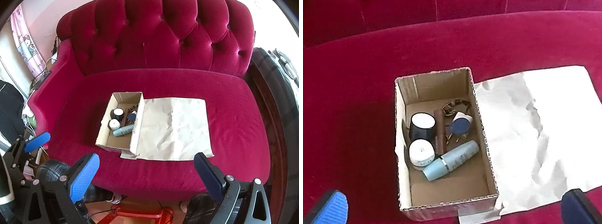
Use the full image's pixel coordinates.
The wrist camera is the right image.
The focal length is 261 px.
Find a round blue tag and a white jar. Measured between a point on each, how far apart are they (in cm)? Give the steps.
Round blue tag: pixel (460, 126), depth ≈ 37.7 cm
White jar: pixel (421, 153), depth ≈ 35.4 cm
Gap across the image ≈ 6.5 cm
Depth gap = 37.7 - 35.4 = 2.3 cm
Total distance = sqrt(gap across the image^2 + depth gap^2) = sqrt(6.5^2 + 2.3^2) = 6.9 cm
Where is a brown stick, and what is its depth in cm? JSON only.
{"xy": [440, 132], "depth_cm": 38.5}
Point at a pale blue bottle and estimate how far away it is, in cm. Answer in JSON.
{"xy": [450, 161], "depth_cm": 35.5}
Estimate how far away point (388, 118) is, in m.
0.429
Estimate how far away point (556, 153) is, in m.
0.375
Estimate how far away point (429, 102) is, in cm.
44.0
